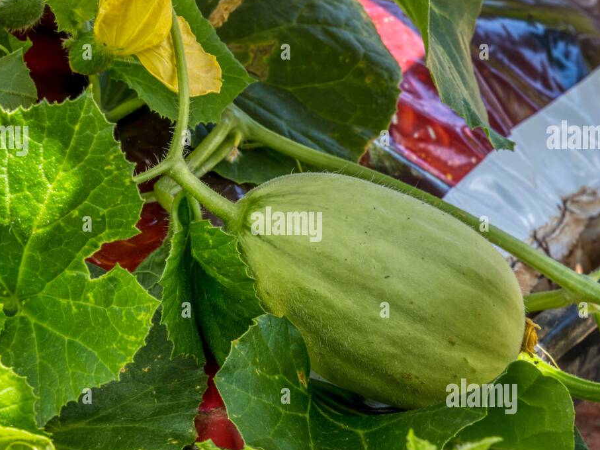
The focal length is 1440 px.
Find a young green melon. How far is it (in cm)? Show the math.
Position in the image: (383, 287)
Edge pixels: (241, 204), (509, 362)
Span in the image = √((509 − 241)² + (362 − 204)²) = 311 px
True span ≈ 10.7 cm
Distance from the camera = focal length × true span / span in the image = 1440 × 10.7 / 311 = 49.5 cm
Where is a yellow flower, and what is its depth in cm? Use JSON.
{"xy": [149, 24], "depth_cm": 49.3}
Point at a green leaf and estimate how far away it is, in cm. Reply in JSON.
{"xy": [321, 421], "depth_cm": 49.2}
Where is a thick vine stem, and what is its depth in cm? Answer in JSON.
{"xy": [475, 223], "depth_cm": 56.7}
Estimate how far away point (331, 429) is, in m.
0.49
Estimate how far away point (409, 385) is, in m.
0.50
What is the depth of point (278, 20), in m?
0.62
